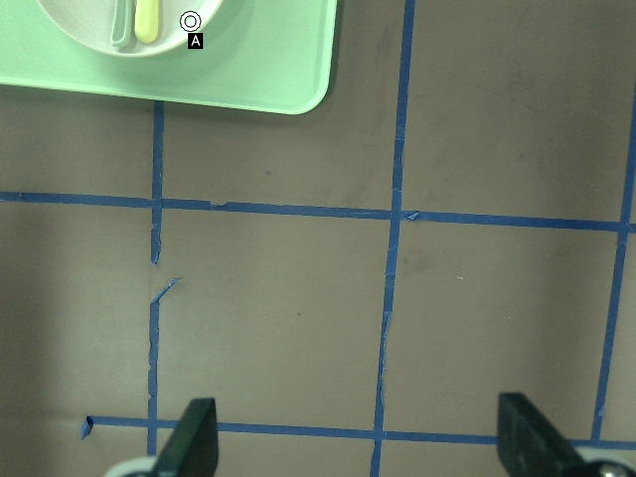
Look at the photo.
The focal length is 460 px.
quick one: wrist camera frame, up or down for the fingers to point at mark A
Up
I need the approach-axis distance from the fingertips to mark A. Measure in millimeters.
Roughly 312 mm
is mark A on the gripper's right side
No
